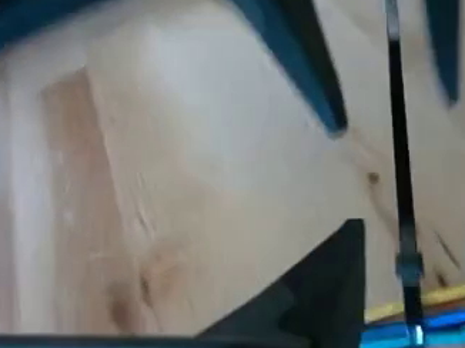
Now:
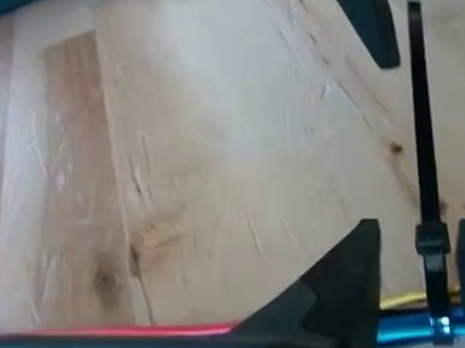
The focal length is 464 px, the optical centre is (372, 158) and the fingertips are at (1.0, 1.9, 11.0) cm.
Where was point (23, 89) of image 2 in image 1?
[24, 130]
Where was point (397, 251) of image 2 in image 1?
[378, 271]
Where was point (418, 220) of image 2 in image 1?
[397, 247]
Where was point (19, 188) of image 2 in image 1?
[30, 226]
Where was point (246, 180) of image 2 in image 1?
[240, 212]
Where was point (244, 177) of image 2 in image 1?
[239, 209]
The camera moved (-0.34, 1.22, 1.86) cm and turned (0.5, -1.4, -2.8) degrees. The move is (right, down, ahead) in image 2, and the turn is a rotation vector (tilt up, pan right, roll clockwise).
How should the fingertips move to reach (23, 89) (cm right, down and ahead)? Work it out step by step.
Same point in image 1: (24, 130)
Lens distortion: small
Corrected for the turn = (24, 130) rotated by (-0.5, 1.4, 2.8) degrees = (43, 118)
Shift in y = 118 - 89 = 29 px
Pixels from centre = 118 - 158 = -40 px
Depth = (focal length * move down - pixels from centre * move ahead) / shift = (464 * 1.22 - (-40) * 1.86) / 29 = (566.08 - (-74.4)) / 29 = 640.48 / 29 = 22.1 cm
Right of the camera ≈ -16.9 cm
Down from the camera ≈ -3.4 cm
Offset = (right, down, depth) - fingertips = (-16.9, -3.4, 22.1) - (1.0, 1.9, 11.0) = (-17.9, -5.3, 11.1) cm
Would closing now pinch that exact spot? no
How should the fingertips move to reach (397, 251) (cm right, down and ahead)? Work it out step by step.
Same point in image 1: (378, 271)
Lens distortion: small
Corrected for the turn = (378, 271) rotated by (-0.5, 1.4, 2.8) degrees = (384, 276)
Shift in y = 276 - 251 = 25 px
Pixels from centre = 276 - 158 = 118 px
Depth = (focal length * move down - pixels from centre * move ahead) / shift = (464 * 1.22 - 118 * 1.86) / 25 = (566.08 - 219.48) / 25 = 346.6 / 25 = 13.9 cm
Right of the camera = (x - centre x) * depth / focal length = (397 - 372) * 13.9 / 464 = 0.7 cm
Down from the camera = (y - centre y) * depth / focal length = (251 - 158) * 13.9 / 464 = 2.8 cm
Offset = (right, down, depth) - fingertips = (0.7, 2.8, 13.9) - (1.0, 1.9, 11.0) = (-0.3, 0.9, 2.9) cm
Would closing now pinch that exact spot? no
